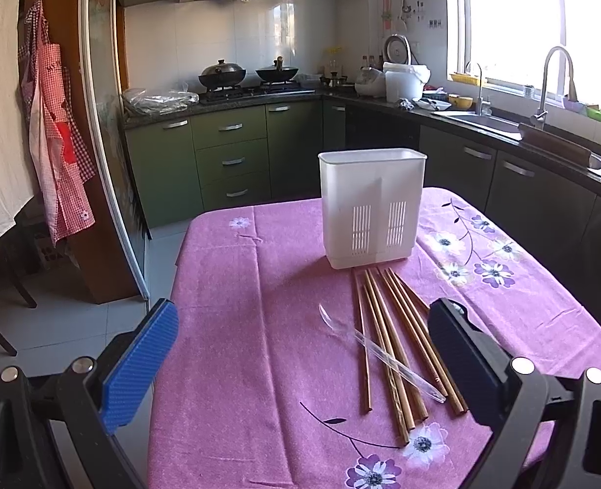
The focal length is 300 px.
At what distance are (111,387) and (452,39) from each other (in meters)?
2.029

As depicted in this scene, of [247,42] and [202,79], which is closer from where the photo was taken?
[202,79]

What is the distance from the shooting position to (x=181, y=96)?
1594mm

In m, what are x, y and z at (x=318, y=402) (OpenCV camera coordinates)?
(0.017, 0.156, 0.270)

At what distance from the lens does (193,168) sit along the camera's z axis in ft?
5.696

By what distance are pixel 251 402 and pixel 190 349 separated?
0.331 ft

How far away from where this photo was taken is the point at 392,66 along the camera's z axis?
1313 millimetres

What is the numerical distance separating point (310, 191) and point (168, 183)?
100.2 centimetres

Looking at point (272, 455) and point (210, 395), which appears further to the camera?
point (210, 395)

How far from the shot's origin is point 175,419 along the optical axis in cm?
24.7

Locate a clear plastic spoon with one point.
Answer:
(379,350)

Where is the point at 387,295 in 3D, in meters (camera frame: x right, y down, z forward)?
(0.116, 0.069, 0.390)

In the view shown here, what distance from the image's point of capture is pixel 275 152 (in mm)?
1899

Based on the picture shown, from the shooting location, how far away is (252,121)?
5.665 feet

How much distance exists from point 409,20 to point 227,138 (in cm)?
145.8

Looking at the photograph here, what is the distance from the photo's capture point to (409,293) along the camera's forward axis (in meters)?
0.388

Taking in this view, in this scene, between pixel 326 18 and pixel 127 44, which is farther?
pixel 326 18

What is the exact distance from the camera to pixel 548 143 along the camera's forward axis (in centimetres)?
69.9
